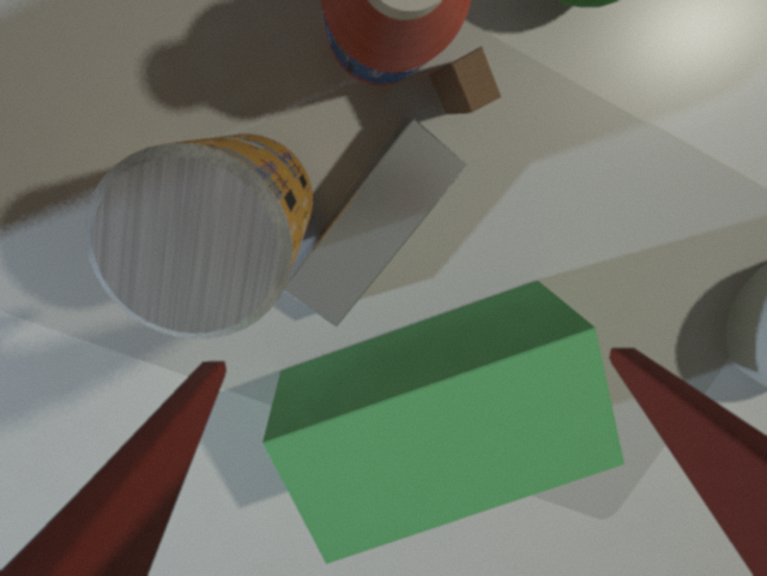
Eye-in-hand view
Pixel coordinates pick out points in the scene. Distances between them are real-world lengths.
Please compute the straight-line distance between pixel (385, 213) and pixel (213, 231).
11.0 centimeters.
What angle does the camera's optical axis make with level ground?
71°.
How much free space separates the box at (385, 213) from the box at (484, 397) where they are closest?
2.7 centimeters.
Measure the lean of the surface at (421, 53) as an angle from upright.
30°.
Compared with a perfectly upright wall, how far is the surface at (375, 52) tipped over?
30°.
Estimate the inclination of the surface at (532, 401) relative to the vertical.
90°.
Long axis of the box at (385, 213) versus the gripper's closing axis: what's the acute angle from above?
50°.
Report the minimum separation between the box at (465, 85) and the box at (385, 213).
1.5 centimeters.
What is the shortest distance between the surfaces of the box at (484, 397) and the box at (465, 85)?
11.0 centimeters.
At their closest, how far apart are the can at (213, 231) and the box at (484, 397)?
7.2 centimeters.
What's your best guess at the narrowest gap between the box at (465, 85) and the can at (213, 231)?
8.1 centimeters.
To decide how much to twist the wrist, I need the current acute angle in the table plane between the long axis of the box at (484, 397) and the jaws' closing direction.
18°.
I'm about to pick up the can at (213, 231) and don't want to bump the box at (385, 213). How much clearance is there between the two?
0.8 centimeters.
